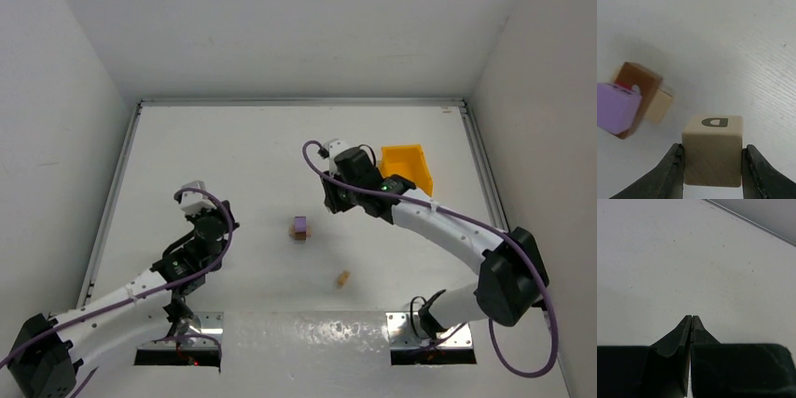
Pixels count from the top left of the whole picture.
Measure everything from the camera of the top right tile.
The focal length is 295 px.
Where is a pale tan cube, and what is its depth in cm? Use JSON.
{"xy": [662, 104], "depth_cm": 27.4}
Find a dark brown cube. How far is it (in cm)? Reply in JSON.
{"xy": [644, 77], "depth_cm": 24.3}
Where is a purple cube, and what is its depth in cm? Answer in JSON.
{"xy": [610, 108], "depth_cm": 21.5}
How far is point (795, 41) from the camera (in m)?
0.277
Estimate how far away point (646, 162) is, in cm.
29.2
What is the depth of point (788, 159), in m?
0.286
